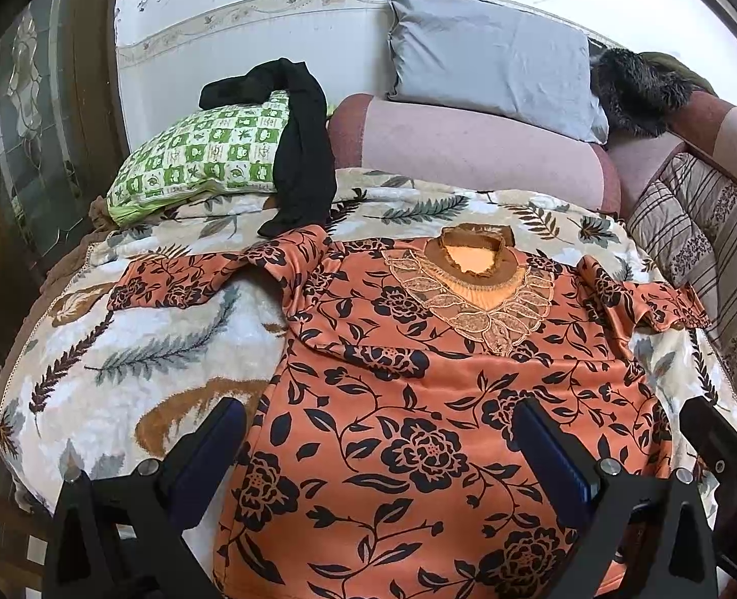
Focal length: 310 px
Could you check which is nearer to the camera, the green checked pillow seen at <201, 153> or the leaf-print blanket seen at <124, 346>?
the leaf-print blanket
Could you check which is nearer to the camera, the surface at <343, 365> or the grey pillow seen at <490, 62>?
the surface at <343, 365>
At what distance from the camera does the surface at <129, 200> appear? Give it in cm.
48.7 cm
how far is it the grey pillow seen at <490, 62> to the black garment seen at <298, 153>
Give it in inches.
21.7 in
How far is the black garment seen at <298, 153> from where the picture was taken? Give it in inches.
21.0 in
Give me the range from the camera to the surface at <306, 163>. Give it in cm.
54.5 cm
